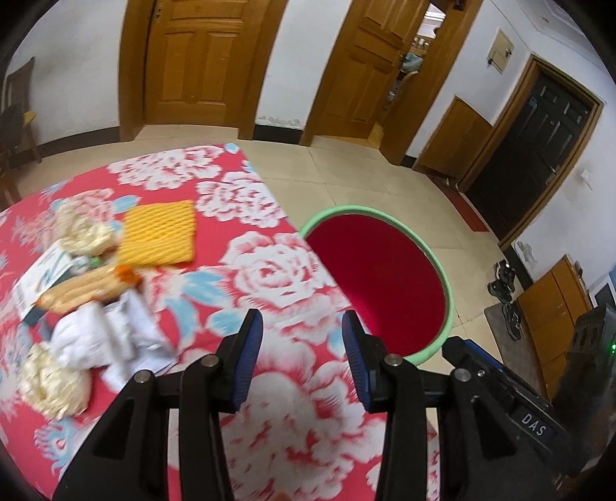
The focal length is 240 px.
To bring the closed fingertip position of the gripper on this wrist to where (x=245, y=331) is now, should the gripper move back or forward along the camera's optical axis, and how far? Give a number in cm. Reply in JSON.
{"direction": "back", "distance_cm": 3.0}

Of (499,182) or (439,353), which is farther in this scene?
(499,182)

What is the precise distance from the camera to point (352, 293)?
0.517m

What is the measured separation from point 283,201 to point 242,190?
91.6 cm

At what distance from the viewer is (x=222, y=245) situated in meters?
0.229

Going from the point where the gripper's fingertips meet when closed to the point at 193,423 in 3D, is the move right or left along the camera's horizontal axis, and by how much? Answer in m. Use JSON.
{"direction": "left", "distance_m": 0.031}

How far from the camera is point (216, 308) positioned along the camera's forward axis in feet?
0.610

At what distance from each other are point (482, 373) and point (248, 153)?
154.6cm

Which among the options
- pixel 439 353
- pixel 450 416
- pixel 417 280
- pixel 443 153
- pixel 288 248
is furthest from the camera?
pixel 443 153

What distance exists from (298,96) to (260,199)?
1.432m

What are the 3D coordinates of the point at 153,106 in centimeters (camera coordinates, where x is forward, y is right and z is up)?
(124.8, -114.8, 112.4)

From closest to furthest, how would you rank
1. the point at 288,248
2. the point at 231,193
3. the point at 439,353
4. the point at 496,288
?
the point at 288,248
the point at 231,193
the point at 439,353
the point at 496,288

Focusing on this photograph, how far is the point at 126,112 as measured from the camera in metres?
1.035

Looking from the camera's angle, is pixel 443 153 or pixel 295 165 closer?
pixel 295 165

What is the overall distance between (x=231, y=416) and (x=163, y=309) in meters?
0.102

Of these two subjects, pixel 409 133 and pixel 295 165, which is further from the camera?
pixel 409 133

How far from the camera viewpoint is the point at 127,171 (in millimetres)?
255

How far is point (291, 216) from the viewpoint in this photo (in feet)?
3.701

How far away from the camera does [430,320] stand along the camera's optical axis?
31.2 centimetres

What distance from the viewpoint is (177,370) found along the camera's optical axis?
0.473ft

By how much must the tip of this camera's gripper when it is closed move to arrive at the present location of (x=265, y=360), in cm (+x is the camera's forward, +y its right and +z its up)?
(4.1, -3.1, -4.7)

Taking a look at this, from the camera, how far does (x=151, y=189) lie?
248mm

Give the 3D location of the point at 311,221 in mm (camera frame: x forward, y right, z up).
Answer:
(325, 9, 47)

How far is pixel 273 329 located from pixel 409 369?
13.5cm

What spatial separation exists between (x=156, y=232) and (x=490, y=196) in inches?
113.44

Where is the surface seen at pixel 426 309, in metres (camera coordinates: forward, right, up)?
(0.338, 0.193, -0.087)

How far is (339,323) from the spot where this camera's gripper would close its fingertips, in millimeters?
89
